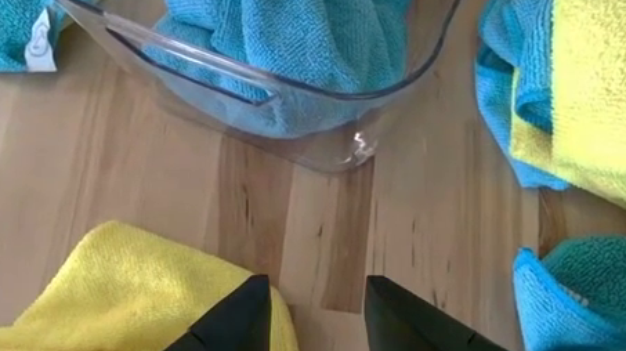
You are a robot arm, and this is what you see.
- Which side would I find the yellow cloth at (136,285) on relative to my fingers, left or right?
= left
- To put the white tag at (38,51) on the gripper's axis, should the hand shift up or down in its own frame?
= up
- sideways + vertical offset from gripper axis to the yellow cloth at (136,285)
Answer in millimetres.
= left by 83 / down by 50
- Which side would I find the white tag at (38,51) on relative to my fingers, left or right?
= left
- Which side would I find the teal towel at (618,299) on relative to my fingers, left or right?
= right
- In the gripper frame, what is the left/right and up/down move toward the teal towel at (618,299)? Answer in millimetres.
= right by 148 / down by 51
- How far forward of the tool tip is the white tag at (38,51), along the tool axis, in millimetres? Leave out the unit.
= 182
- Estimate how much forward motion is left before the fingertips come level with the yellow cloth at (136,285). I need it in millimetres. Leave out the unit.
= 101
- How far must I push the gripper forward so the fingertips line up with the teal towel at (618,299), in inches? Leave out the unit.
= 3.5
